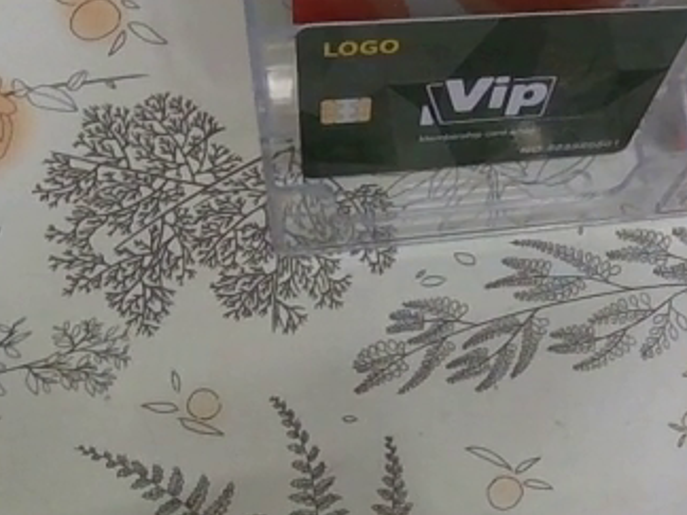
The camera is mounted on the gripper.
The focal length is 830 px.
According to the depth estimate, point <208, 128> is 21 centimeters from the camera.
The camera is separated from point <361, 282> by 21 centimeters.
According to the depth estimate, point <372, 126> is 19 centimeters from the camera.
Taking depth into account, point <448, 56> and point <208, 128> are 7 centimeters apart.
